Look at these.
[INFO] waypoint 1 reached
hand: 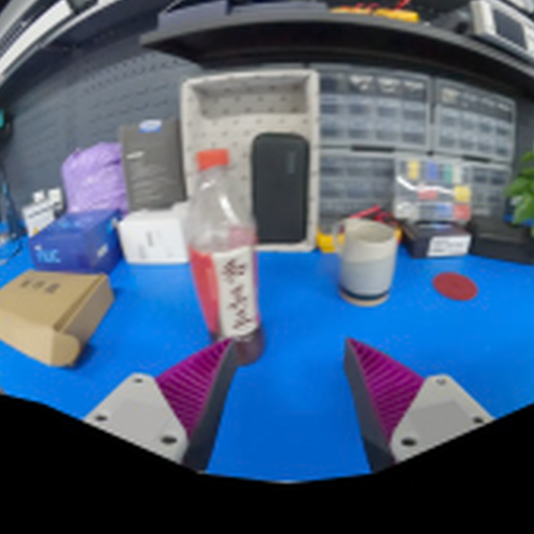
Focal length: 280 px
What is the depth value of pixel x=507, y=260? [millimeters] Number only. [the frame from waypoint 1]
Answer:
496
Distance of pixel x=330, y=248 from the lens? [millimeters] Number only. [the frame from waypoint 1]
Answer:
607
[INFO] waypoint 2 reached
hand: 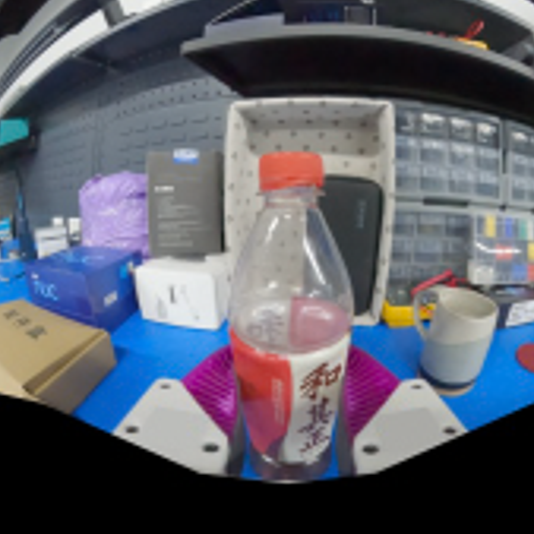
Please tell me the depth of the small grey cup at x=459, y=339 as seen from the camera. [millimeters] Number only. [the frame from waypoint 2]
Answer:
217
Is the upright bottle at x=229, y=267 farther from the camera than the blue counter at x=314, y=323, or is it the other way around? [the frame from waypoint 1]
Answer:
blue counter
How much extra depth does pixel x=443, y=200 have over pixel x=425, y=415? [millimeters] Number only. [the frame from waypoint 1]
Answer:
502
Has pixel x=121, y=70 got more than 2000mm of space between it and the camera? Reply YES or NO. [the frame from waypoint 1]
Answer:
NO
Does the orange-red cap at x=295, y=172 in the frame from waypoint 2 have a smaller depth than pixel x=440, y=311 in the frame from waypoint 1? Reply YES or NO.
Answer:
YES
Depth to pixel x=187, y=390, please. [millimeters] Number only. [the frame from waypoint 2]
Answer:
98
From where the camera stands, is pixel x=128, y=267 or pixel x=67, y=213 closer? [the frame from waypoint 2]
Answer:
pixel x=128, y=267
